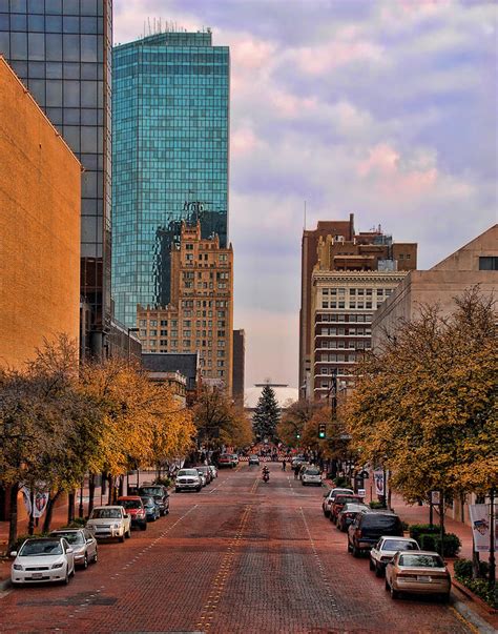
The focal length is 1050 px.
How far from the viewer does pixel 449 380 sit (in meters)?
28.1

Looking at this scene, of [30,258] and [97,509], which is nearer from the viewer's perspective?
[97,509]

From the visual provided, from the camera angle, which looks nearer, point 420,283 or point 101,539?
point 101,539

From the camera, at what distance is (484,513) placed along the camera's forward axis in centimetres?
2833

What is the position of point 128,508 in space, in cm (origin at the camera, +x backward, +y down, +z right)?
(-4875, 889, -559)

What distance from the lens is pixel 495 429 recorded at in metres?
25.9

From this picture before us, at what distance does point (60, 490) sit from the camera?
3869 cm

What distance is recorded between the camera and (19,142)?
53.2 meters

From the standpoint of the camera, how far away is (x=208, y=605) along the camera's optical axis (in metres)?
25.8

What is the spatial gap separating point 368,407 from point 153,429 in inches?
680

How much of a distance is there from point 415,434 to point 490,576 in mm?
4407

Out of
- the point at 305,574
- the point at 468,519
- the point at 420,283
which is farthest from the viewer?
the point at 420,283

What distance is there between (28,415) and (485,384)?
47.9ft

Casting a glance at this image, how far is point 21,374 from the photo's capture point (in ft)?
140

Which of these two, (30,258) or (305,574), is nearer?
(305,574)

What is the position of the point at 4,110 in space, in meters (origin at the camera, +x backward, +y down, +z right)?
(-49.91, -9.80, -11.62)

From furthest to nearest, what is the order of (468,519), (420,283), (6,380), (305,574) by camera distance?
(420,283) → (468,519) → (6,380) → (305,574)

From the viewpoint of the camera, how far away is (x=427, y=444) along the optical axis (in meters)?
27.6

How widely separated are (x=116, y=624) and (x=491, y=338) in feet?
50.7

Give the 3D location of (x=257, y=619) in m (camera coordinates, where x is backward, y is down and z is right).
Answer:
(-23.64, 6.82, 0.20)

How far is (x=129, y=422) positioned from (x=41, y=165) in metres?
17.9

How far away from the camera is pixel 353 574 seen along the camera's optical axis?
32.4 metres

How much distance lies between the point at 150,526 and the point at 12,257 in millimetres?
14665
